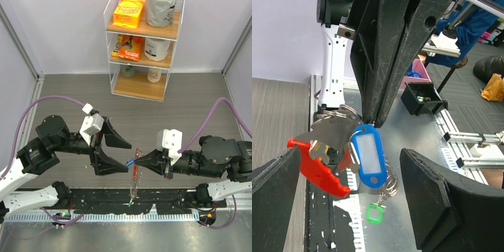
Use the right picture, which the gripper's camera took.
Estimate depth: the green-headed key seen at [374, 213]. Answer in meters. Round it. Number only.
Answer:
0.53
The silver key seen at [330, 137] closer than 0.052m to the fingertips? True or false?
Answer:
True
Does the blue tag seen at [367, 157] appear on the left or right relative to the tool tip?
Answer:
right
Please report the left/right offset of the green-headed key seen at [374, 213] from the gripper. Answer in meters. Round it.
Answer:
right by 0.05
